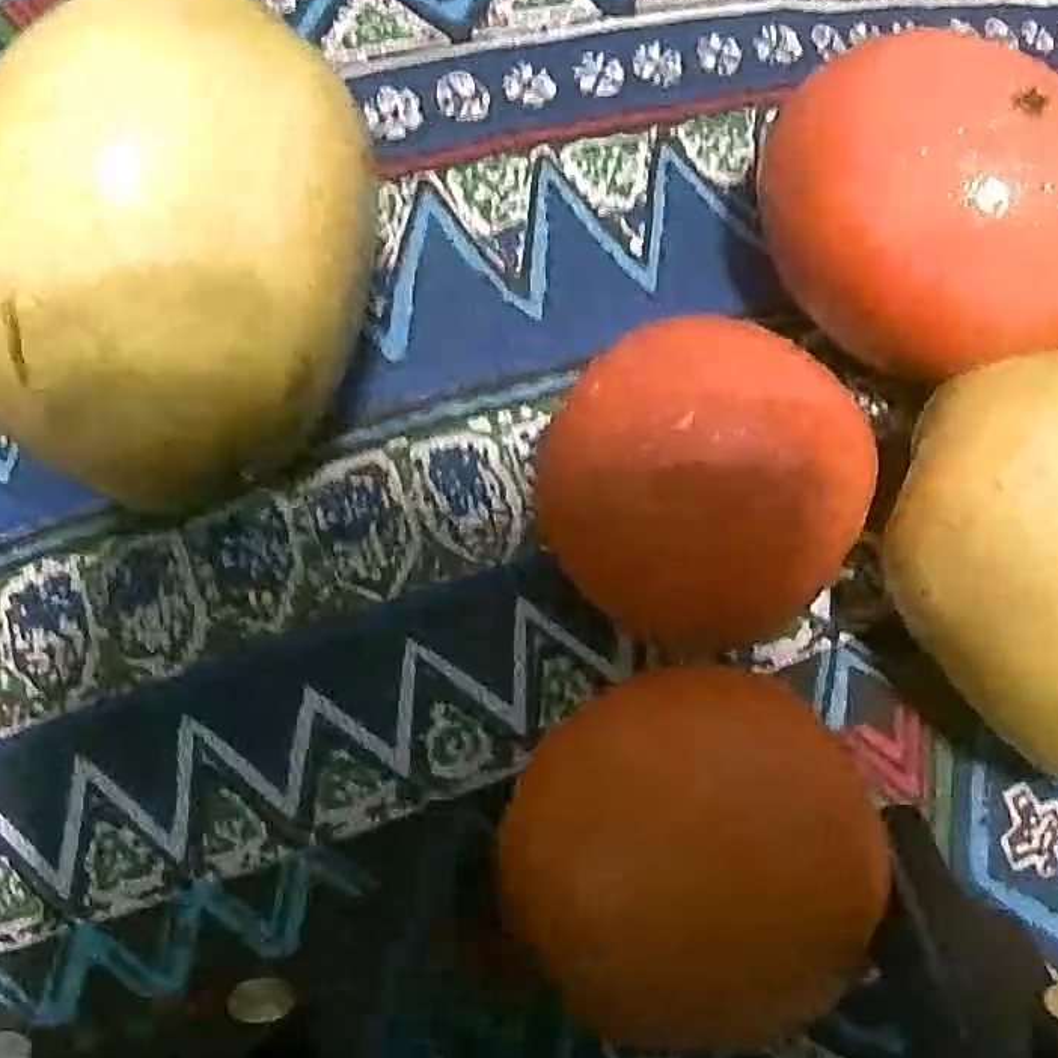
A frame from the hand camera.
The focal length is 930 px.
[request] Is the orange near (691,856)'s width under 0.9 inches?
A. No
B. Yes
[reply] A
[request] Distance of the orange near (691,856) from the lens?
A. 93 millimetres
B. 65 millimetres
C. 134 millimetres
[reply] A
